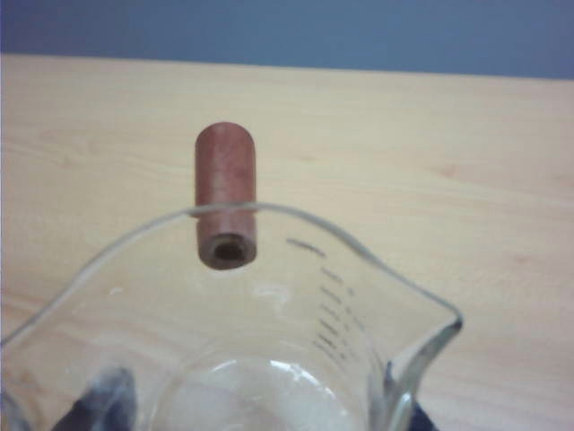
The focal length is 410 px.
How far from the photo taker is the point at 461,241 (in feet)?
0.689

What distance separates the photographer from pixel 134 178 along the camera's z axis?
0.269 meters

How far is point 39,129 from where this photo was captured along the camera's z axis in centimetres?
33.3

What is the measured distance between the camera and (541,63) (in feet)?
1.268

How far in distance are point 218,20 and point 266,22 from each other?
5.4cm

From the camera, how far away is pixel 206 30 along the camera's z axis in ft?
1.471

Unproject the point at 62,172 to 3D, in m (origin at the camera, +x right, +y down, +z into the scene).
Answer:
(-0.155, -0.028, 0.276)

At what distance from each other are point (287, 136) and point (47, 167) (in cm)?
17.0

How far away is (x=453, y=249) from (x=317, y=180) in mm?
94

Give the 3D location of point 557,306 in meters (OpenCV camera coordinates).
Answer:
(0.113, 0.039, 0.175)

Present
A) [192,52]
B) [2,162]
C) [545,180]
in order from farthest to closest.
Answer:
[192,52]
[2,162]
[545,180]

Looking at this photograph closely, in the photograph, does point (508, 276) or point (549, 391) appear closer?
point (549, 391)

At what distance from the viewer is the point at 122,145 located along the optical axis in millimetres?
306

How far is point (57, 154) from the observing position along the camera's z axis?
29.7 centimetres

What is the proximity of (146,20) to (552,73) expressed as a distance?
425mm

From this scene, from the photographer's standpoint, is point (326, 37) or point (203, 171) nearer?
point (203, 171)

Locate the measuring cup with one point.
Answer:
(270,360)

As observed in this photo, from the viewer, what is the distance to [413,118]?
0.332 m
